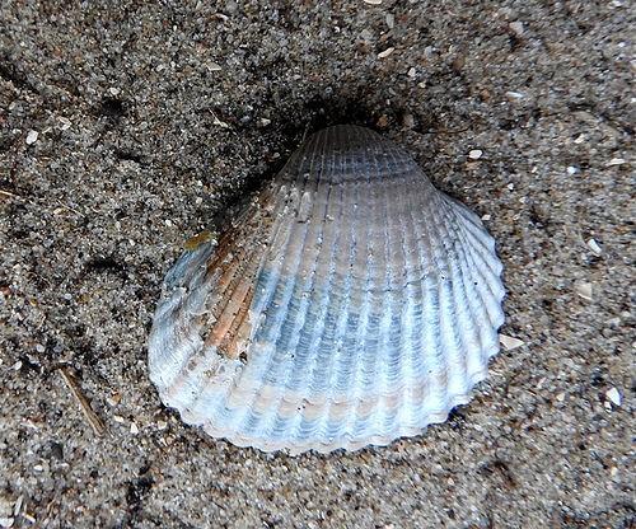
lens-to-seashell distance: 9.9 centimeters
the twig at (83,402) depth value: 11.4 centimeters
the spot at pixel (623,385) depth (from camera): 11.3 centimeters
sensor-to-spot at pixel (336,300) distance: 9.8 centimeters
